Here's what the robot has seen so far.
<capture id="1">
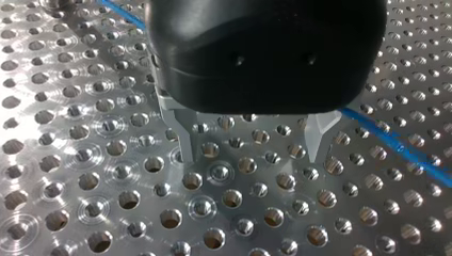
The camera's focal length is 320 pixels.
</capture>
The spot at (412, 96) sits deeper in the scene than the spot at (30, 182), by 65 millimetres.
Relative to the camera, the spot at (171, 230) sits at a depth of 135 millimetres.
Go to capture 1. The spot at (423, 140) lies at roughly 184 millimetres from the camera.
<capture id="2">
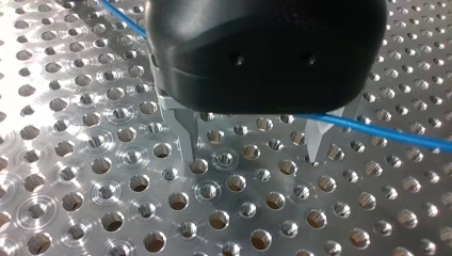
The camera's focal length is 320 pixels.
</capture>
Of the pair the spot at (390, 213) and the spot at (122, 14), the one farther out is the spot at (122, 14).
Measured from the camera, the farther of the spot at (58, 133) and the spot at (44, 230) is the spot at (58, 133).
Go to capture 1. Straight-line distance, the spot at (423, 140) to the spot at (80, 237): 182 millimetres.
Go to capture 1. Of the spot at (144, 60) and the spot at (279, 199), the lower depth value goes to the spot at (279, 199).
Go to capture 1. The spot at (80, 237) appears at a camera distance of 130 millimetres.
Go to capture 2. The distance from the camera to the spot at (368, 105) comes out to 194 millimetres.
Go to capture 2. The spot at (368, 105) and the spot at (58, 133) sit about 172 millimetres from each other.
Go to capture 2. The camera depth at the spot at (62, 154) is 157 millimetres.
